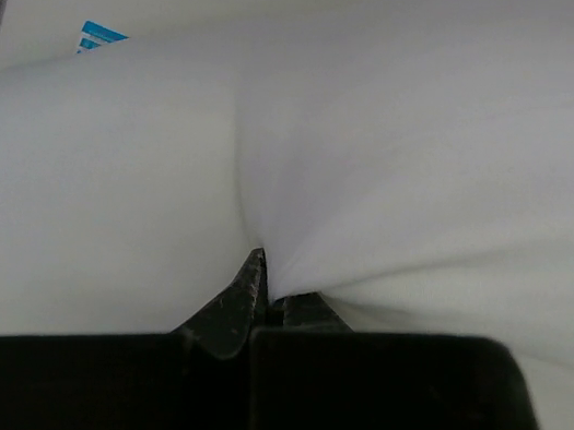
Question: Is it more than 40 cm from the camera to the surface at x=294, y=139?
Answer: No

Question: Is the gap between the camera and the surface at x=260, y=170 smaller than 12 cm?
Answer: No

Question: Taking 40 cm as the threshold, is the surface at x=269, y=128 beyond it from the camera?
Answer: No

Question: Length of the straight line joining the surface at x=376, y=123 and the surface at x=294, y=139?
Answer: 4.3 cm

